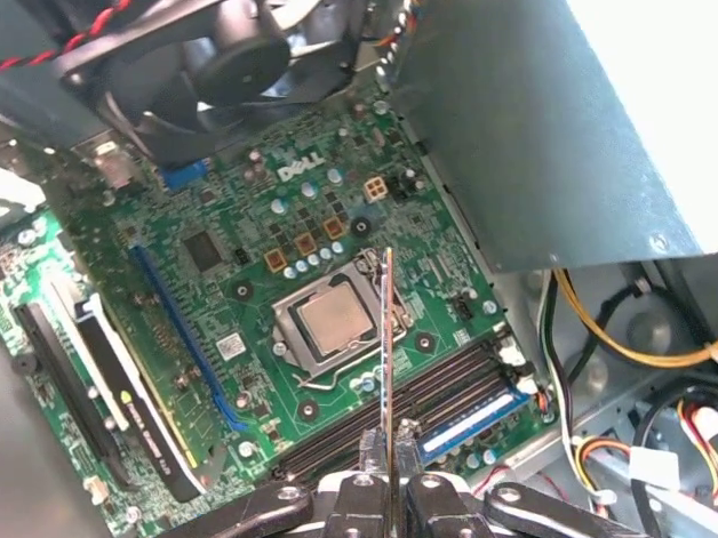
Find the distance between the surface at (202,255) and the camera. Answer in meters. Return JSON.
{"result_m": 0.246}
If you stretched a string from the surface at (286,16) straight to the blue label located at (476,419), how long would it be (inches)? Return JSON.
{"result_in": 8.1}
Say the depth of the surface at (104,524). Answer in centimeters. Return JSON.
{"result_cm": 23.3}
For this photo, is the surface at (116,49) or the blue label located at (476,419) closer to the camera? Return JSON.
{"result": "surface at (116,49)"}
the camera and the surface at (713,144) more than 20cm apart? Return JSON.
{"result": false}
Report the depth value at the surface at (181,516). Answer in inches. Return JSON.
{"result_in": 9.3}
